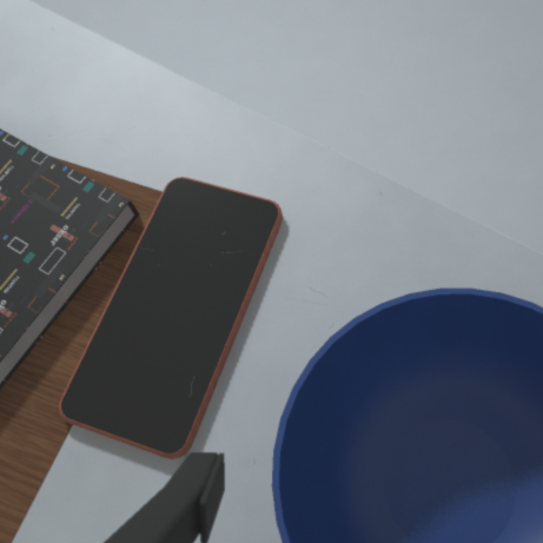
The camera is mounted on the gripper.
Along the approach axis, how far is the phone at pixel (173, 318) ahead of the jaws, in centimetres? 20.0 centimetres.
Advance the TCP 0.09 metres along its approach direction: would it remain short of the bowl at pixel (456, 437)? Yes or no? yes
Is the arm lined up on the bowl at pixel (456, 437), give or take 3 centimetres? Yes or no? no
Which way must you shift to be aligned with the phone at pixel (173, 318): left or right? Left, no doubt.
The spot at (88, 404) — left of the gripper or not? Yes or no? yes
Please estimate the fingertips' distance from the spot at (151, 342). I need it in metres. 0.223 metres from the fingertips.
